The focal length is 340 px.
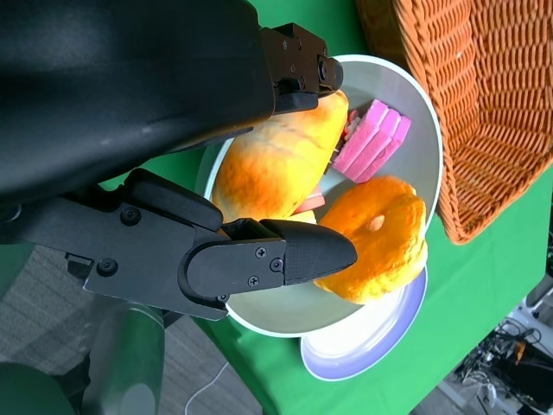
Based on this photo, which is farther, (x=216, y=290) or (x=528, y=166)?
(x=528, y=166)

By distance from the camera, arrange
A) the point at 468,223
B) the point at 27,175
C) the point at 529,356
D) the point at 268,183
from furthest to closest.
the point at 529,356 → the point at 468,223 → the point at 268,183 → the point at 27,175

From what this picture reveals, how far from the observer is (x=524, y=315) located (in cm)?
228.8

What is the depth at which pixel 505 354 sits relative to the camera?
2.221 meters

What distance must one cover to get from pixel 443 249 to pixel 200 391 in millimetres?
1161

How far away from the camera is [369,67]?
198 mm

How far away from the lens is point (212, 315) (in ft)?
0.384

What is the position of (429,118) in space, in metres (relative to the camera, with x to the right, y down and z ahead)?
(0.098, -0.060, 0.226)

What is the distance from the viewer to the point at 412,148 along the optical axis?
253 mm

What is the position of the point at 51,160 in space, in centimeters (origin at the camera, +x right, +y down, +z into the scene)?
(-4.3, -0.9, 6.3)

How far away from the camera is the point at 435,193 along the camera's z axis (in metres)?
0.254

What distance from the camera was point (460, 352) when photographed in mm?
643

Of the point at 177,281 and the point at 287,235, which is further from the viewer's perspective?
the point at 287,235

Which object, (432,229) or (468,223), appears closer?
(468,223)

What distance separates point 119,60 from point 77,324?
3.727 ft

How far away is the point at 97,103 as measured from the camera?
0.065 meters

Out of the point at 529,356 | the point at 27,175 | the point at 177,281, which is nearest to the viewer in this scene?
the point at 27,175

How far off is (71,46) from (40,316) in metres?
1.116

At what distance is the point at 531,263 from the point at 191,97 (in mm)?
756

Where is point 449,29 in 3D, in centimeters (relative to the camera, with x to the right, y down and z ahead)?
(16.0, -17.0, 32.0)

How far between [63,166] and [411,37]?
0.716ft

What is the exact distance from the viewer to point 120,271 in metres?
0.096

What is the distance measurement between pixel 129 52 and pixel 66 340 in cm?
117.4
